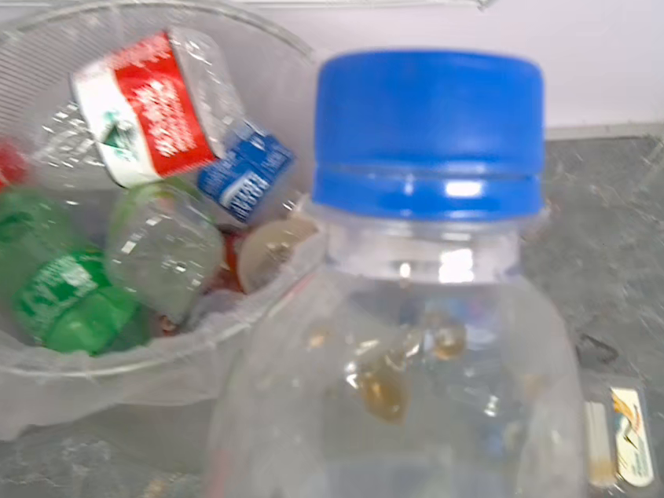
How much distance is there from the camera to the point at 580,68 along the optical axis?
0.670 m

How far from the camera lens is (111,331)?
1.063 feet

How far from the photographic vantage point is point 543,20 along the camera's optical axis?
608 mm

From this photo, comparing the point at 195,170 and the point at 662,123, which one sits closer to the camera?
the point at 195,170

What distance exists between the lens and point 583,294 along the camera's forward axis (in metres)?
0.602

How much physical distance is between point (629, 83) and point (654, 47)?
5.6cm

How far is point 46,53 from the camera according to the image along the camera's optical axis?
374 mm

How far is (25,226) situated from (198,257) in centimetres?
10.6

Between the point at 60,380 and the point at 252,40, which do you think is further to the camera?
the point at 252,40

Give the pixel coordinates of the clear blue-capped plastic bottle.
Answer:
(396, 463)

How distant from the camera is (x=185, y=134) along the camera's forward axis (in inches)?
13.55

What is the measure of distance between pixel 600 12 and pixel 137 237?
1.912ft

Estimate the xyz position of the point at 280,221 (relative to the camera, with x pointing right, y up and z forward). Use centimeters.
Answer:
(-3.4, 1.9, 37.8)

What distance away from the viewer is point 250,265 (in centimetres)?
35.6

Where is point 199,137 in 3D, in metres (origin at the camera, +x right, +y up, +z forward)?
(-0.082, 0.067, 0.345)

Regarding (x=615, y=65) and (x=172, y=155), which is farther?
(x=615, y=65)

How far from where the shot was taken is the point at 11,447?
49.7 centimetres

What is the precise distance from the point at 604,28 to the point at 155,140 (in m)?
0.565
